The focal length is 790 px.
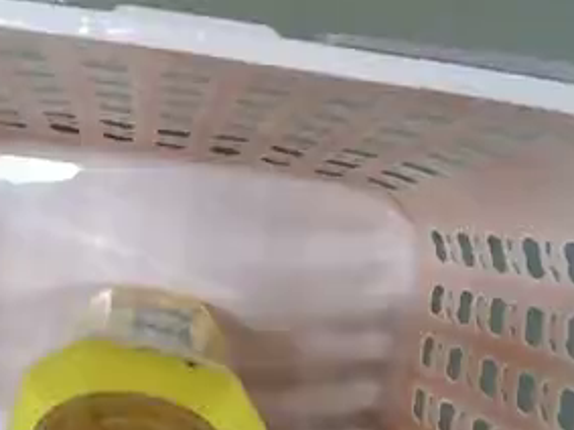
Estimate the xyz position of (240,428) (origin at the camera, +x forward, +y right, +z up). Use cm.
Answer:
(18.6, -1.1, -5.0)

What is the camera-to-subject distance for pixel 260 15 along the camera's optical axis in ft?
1.175

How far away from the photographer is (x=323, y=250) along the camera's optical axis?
1.167 feet

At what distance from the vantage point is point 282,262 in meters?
0.353

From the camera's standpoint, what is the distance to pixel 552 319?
26.4cm

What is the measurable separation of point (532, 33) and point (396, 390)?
173 mm

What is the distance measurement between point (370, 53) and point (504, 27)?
20.7 cm

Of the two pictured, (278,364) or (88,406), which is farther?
(278,364)

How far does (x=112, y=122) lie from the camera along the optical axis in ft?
0.950

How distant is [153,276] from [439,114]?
169 millimetres

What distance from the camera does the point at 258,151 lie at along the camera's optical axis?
311 millimetres

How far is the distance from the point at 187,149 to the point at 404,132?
112mm

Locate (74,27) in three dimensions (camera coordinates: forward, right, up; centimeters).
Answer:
(17.9, -5.0, 4.4)

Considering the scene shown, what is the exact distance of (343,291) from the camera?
35.8cm

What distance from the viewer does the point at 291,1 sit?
1.182ft

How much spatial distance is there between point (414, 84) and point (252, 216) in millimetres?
167

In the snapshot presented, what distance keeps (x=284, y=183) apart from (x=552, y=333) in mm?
132

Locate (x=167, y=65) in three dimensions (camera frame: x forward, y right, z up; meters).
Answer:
(0.198, -0.031, 0.038)

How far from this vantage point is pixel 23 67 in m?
0.215
